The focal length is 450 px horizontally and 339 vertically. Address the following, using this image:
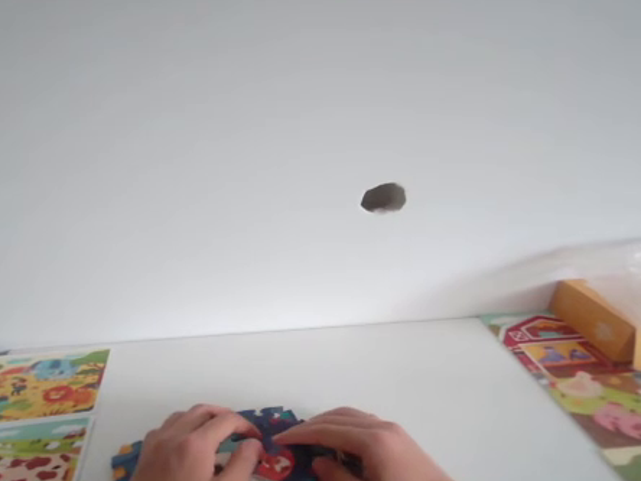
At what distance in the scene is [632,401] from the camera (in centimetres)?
42.5

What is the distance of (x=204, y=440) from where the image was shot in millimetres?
296

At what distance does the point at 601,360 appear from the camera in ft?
1.58

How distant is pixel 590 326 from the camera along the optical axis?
0.51m

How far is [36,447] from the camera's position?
35.3 centimetres

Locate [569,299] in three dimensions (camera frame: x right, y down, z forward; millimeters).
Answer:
(288, 92, 541)

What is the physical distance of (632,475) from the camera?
0.35 m

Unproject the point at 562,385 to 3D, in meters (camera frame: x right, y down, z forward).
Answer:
(0.236, 0.188, 0.445)

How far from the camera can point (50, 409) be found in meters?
0.40

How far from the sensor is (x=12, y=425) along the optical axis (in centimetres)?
37.6

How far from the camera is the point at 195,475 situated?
27.4 centimetres
